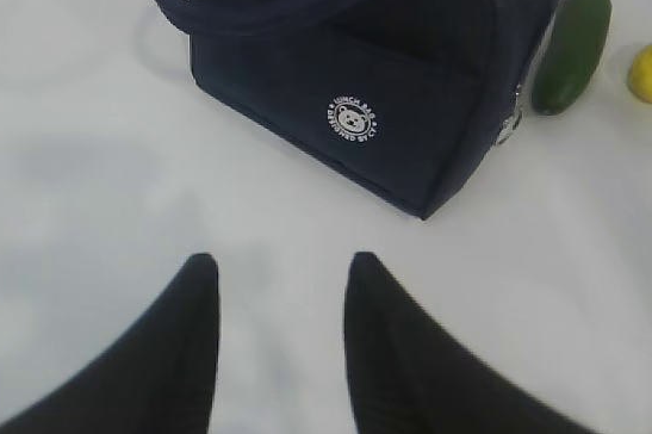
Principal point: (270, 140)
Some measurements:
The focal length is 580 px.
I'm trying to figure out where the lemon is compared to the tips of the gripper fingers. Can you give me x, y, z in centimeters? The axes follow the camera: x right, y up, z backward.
(27.6, 8.3, -32.4)
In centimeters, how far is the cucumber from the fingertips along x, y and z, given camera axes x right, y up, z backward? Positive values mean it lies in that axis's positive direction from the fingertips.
(22.0, 10.5, -31.7)
